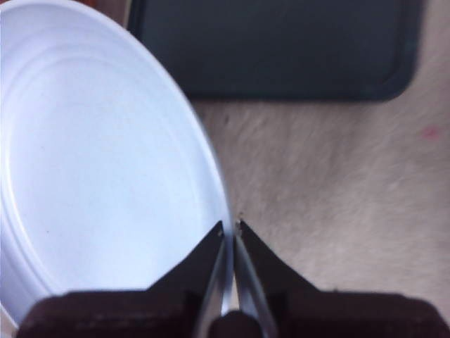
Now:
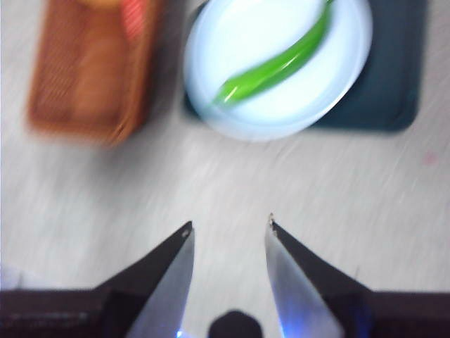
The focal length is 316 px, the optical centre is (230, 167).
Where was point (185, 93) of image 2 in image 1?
hidden
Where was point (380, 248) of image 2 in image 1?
[366, 250]
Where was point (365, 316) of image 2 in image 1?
on the gripper
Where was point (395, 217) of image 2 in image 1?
[385, 209]
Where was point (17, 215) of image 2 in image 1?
out of view
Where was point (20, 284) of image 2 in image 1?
out of view
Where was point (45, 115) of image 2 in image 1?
out of view
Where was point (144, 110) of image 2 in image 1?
hidden
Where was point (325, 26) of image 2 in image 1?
out of view
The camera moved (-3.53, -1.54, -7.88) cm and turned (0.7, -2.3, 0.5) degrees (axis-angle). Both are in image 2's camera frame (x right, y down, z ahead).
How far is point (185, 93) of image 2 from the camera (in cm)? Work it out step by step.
In image 1: hidden, so can't triangulate
Depth ≈ 41.1 cm
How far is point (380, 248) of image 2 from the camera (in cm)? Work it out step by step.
In image 1: (366, 250)
Lens distortion: small
Corrected for the turn = (366, 250) rotated by (-0.7, 2.3, -0.5) degrees = (383, 254)
Disparity in y = 254 - 248 = 6 px, too small to triangulate
Depth ≈ 30.7 cm
